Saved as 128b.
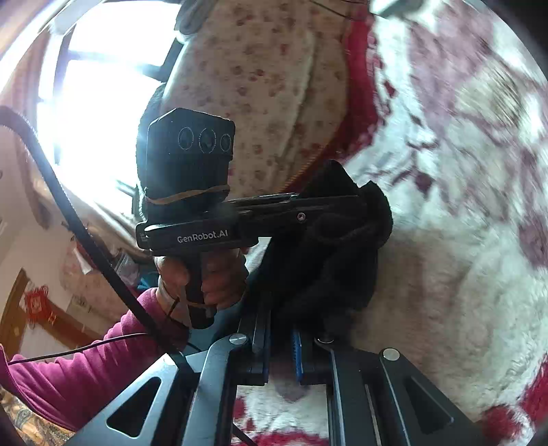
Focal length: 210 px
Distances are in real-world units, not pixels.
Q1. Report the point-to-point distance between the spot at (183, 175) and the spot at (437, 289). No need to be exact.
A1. 184 millimeters

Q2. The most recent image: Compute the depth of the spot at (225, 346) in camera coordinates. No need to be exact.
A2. 74 millimeters

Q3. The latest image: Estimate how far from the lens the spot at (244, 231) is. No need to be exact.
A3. 118 millimeters

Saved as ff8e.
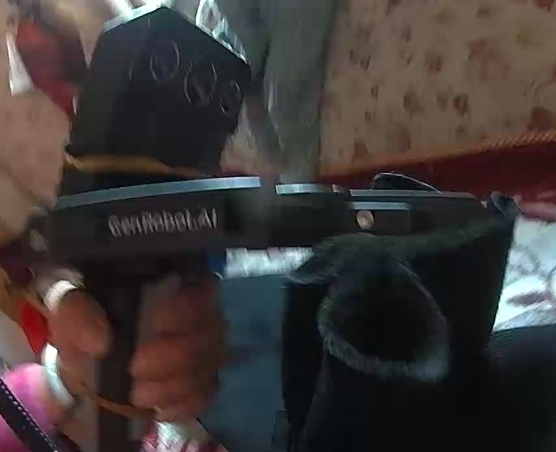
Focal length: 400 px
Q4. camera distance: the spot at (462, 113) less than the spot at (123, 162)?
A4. no

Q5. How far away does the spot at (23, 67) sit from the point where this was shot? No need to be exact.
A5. 1143 millimeters

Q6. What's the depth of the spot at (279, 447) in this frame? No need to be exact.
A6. 91 millimeters

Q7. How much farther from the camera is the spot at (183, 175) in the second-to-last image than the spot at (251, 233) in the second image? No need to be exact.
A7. 37 millimeters

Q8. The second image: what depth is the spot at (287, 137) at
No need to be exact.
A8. 604 millimeters

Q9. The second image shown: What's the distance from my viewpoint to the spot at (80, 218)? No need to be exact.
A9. 113 millimeters

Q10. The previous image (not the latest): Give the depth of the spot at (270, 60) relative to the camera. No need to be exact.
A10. 372 millimeters

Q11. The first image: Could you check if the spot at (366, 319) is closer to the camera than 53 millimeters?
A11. no

